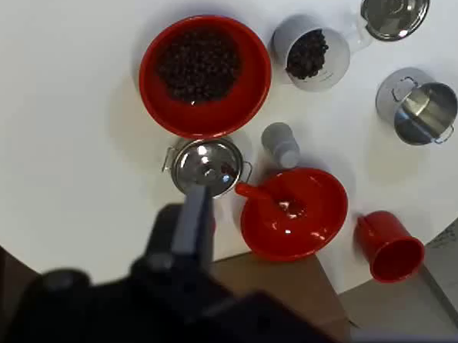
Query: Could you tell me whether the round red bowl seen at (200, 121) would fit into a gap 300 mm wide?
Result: Yes
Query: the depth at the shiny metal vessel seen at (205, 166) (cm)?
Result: Approximately 75.4 cm
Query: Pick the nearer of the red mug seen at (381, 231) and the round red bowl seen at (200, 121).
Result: The round red bowl
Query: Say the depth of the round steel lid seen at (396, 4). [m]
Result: Approximately 0.738 m
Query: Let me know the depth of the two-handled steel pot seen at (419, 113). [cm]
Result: Approximately 73.7 cm
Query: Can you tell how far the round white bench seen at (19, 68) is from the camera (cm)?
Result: Approximately 68.3 cm
